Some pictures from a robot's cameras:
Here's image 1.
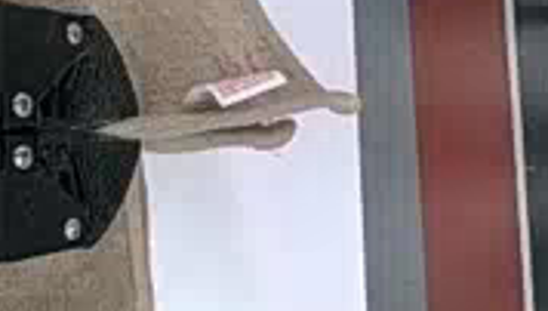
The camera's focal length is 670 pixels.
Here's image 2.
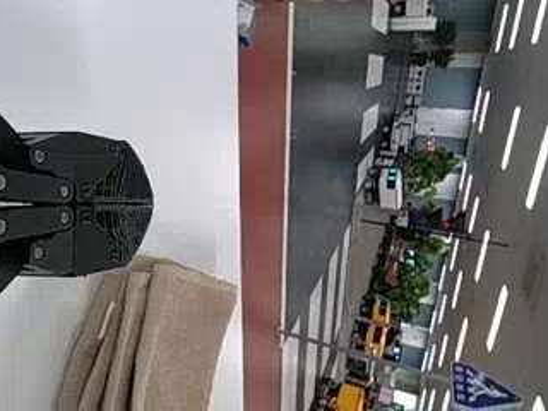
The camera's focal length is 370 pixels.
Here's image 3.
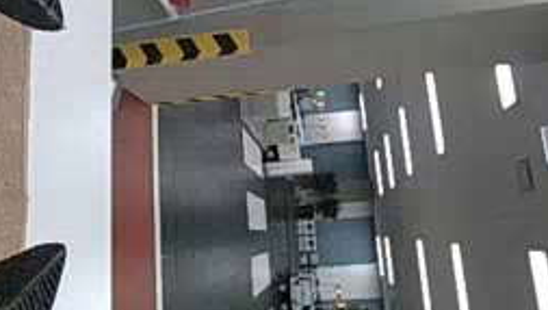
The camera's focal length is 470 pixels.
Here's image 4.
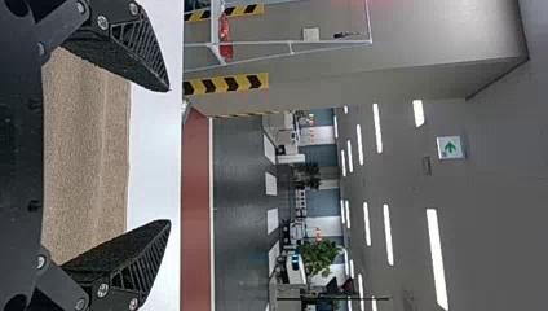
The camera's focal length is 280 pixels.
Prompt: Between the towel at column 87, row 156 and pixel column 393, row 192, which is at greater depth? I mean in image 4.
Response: pixel column 393, row 192

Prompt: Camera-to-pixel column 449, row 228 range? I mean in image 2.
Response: 20.4 feet

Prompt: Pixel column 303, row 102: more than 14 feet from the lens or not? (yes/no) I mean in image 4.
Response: no

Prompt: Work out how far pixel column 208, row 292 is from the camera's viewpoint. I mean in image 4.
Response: 9.8 feet

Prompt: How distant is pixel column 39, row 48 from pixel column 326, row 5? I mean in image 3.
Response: 6.2 feet

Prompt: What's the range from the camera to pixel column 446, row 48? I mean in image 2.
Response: 40.1 feet

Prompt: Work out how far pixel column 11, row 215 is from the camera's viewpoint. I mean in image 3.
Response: 1.3 feet

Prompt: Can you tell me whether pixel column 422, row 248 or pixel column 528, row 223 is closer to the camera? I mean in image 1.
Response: pixel column 422, row 248

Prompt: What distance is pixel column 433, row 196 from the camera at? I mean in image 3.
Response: 23.6 feet

